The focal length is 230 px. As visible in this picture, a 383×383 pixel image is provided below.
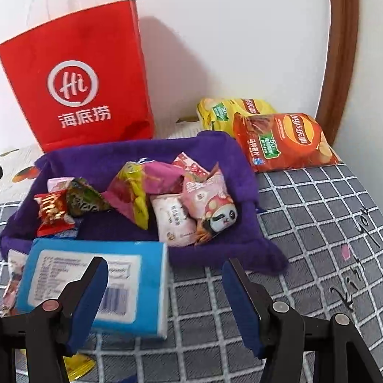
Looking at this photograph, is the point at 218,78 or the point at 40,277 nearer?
the point at 40,277

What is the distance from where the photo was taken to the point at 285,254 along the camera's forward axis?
25.8cm

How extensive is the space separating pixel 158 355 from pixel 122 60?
38.2cm

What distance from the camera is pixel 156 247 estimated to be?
0.670 ft

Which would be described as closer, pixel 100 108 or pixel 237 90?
pixel 100 108

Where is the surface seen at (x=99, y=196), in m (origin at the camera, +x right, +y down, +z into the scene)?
(-0.120, 0.005, 0.277)

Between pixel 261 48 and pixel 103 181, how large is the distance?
0.438 m

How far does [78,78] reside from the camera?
0.285m

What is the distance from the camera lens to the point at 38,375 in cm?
3.4

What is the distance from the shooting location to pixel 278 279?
0.236 metres

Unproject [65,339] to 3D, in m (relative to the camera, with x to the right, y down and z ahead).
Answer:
(-0.040, 0.049, 0.053)

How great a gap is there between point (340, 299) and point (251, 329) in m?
0.229

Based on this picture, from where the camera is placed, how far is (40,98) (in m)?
0.291

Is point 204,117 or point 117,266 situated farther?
point 204,117

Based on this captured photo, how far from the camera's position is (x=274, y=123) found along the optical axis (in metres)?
0.356

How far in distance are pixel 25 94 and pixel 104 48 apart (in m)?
0.158

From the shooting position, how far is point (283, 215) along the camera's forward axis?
0.300m

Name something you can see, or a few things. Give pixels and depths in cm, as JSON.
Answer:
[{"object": "blue box", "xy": [145, 287], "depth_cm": 17.7}, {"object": "purple tray", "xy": [233, 247], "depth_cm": 23.0}]
